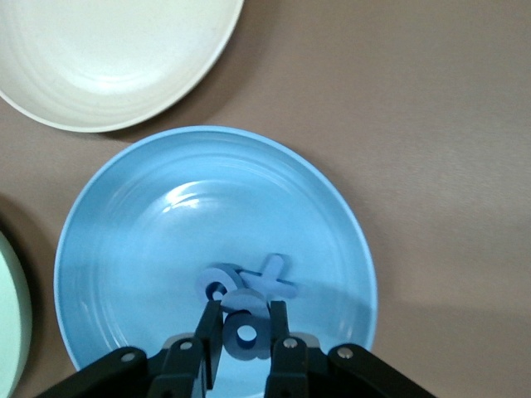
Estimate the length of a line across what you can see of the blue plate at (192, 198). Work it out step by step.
Actual size ≈ 18.7 cm
Edges: (57, 253), (361, 231)
Apparent size = √((361 - 57)² + (253 - 231)²) = 305 px
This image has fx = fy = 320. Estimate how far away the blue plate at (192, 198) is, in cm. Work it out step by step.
Distance from the camera = focal length · actual size / apparent size = 320 · 18.7 / 305 = 19.6 cm
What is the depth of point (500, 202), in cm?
18.7
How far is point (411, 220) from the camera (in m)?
0.195
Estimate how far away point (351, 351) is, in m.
0.108
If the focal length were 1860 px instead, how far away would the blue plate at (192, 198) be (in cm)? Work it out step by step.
Distance from the camera = focal length · actual size / apparent size = 1860 · 18.7 / 305 = 114.0 cm
